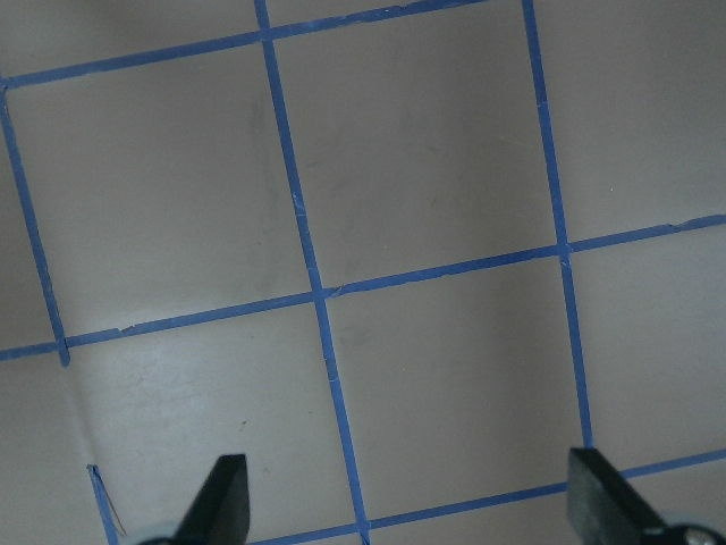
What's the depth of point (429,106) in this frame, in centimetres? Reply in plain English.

Relative to the camera, point (429,106) sits at a depth of 48.3 cm.

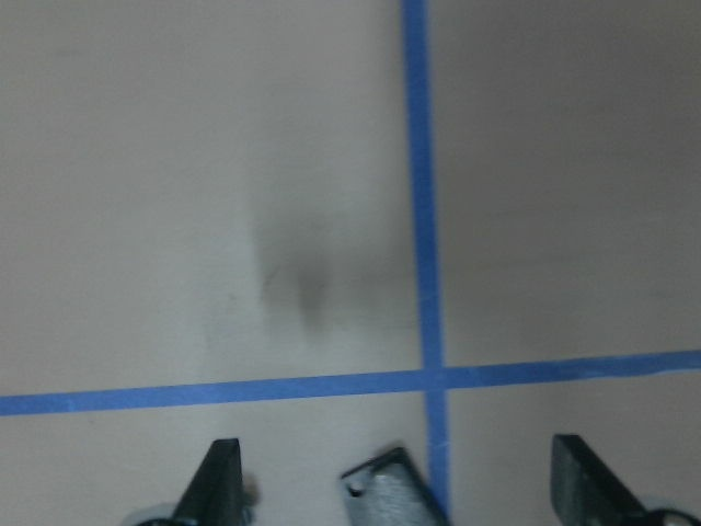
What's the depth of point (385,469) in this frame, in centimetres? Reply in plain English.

Relative to the camera, point (385,469) sits at a depth of 22.7 cm.

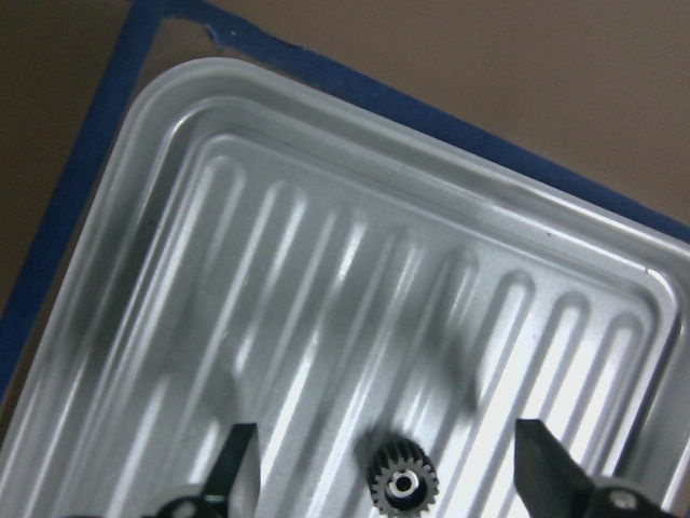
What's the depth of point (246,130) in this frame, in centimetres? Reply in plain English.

Relative to the camera, point (246,130) sits at a depth of 15.6 cm.

